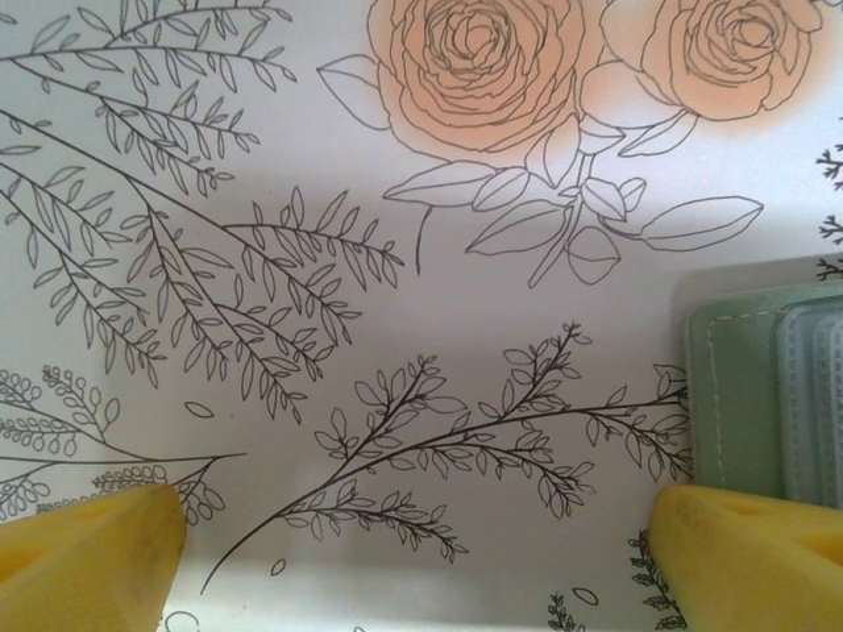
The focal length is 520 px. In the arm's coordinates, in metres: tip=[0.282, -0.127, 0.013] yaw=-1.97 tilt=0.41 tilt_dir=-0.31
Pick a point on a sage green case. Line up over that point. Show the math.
Sage green case: at (733, 342)
Going straight down, the gripper lands at: (436, 502)
Gap right in the picture ~ 0.050 m
Gap up in the picture ~ 0.030 m
Picture right, in the arm's axes = (cos(yaw), sin(yaw)) = (cos(-1.97), sin(-1.97)) = (-0.389, -0.921)
Picture up, in the arm's axes = (-sin(yaw), cos(yaw)) = (0.921, -0.389)
Move = gap right * picture right + gap up * picture up = 0.050 * (-0.389, -0.921) + 0.030 * (0.921, -0.389) = (0.008, -0.058) m
Goal = tip + move = (0.282, -0.127) + (0.008, -0.058) = (0.290, -0.185) m
Length of the move = sqrt(0.008**2 + (-0.058)**2) = 0.059 m
Lined up already (within 0.02 m)? 0.059 >= 0.02, so no
